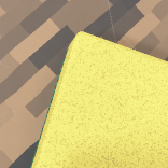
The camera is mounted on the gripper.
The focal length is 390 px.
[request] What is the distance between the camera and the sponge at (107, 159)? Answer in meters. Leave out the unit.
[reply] 0.167
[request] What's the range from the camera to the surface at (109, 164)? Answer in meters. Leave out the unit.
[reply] 0.167
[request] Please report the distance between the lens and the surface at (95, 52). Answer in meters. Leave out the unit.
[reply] 0.175
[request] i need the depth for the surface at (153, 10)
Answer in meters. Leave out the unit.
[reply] 0.216
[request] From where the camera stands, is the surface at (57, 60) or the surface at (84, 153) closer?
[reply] surface at (84, 153)
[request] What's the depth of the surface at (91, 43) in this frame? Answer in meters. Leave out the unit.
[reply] 0.176
